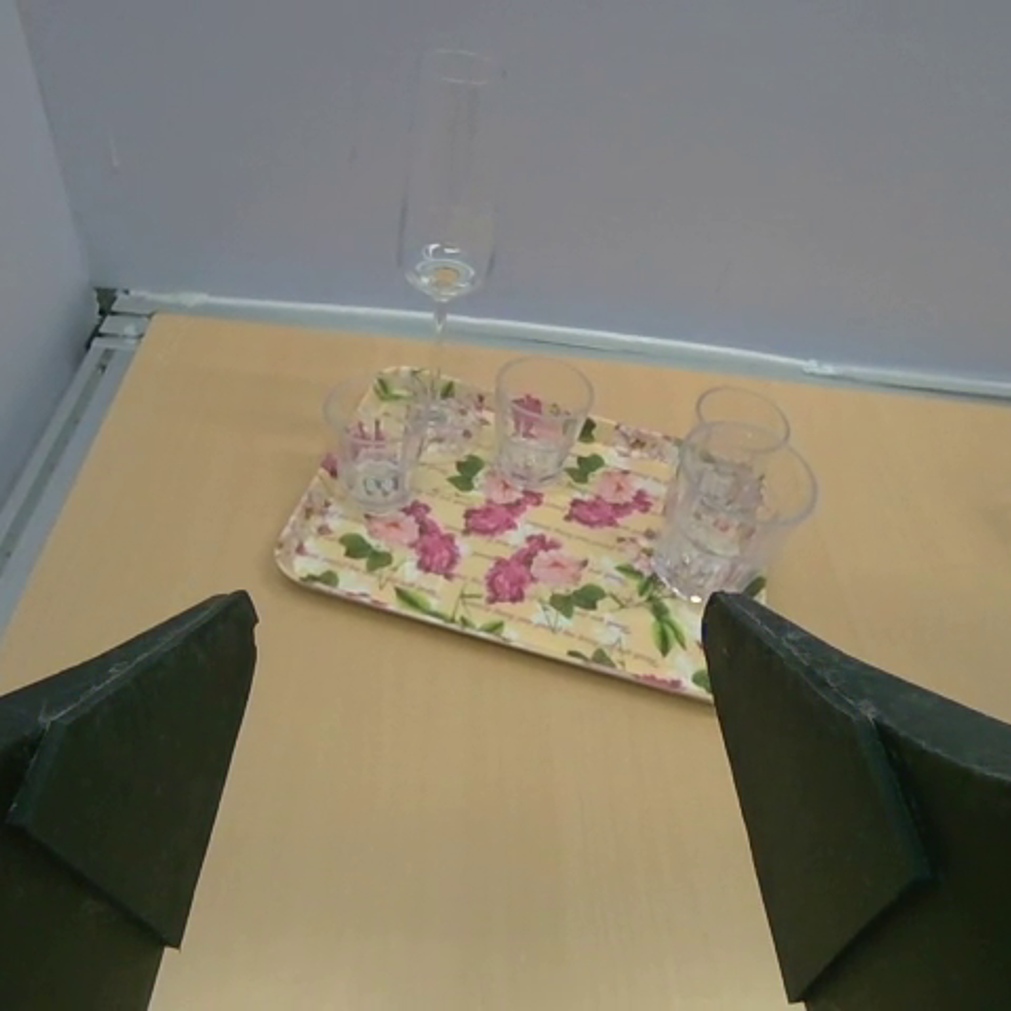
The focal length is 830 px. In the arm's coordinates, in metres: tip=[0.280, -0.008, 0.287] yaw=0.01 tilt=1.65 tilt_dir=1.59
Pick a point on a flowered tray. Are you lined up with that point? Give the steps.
Flowered tray: at (540, 573)
Spot straight below the gripper: (411, 1005)
Offset right in the image ≈ 0.061 m
Offset up in the image ≈ 0.240 m
Image right, in the arm's axes = (cos(yaw), sin(yaw)) = (cos(0.01), sin(0.01)) = (1.000, 0.010)
Image up, in the arm's axes = (-sin(yaw), cos(yaw)) = (-0.010, 1.000)
Move = offset right × image right + offset up × image up = 0.061 × (1.000, 0.010) + 0.240 × (-0.010, 1.000) = (0.059, 0.241) m
New position = tip + move = (0.280, -0.008) + (0.059, 0.241) = (0.339, 0.233) m
Length of the move = √(0.059² + 0.241²) = 0.248 m
Lined up (within 0.02 m)? 0.248 ≥ 0.02, so no
